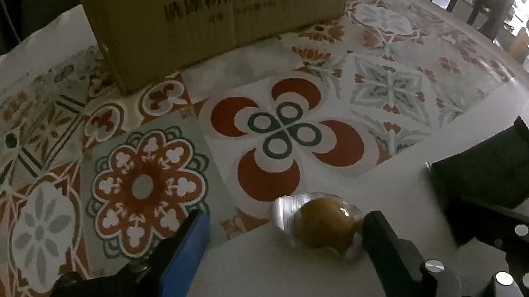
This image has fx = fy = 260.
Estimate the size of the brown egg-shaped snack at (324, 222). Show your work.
Physical span ≈ 2.9 cm
Endpoints: (294, 218), (358, 227)
Apparent span = √((358 − 294)² + (227 − 218)²) = 65 px
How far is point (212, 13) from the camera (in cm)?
17.0
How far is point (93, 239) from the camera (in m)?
0.109
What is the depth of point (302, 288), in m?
0.102
